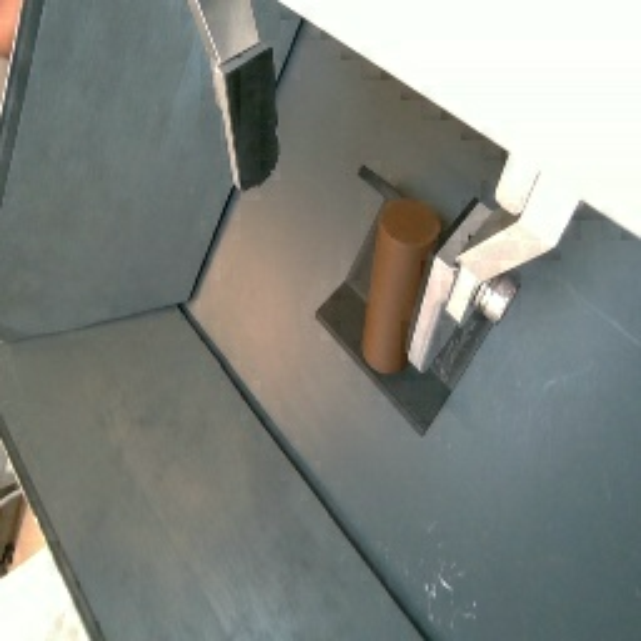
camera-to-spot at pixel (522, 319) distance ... 0.301 m
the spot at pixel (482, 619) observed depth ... 0.325 m
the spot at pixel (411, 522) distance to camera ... 0.351 m
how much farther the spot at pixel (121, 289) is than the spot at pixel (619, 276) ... 0.180 m
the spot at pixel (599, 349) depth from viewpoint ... 0.278 m
